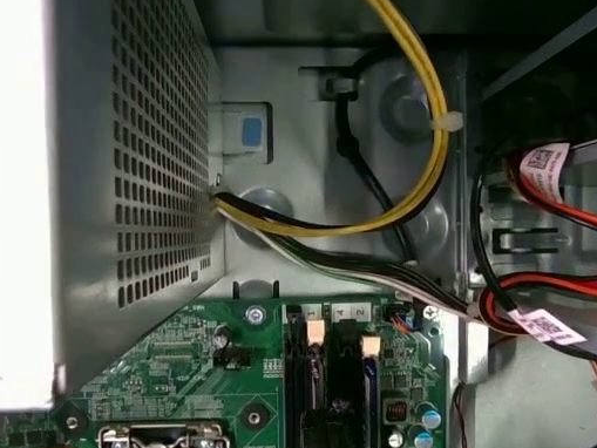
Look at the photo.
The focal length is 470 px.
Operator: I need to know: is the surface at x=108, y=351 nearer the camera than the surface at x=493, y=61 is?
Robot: Yep
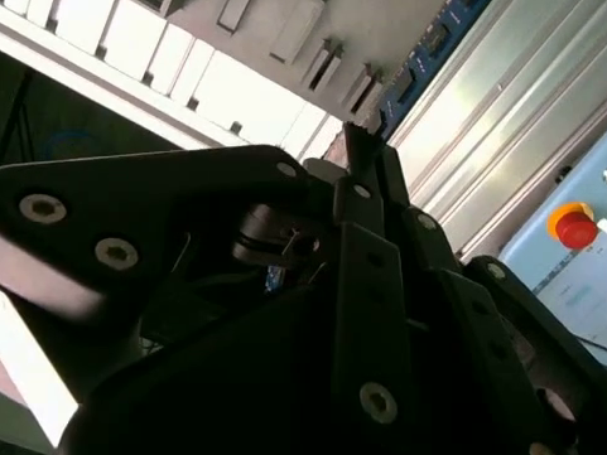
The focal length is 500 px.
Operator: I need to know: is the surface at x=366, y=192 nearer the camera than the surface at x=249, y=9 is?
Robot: Yep
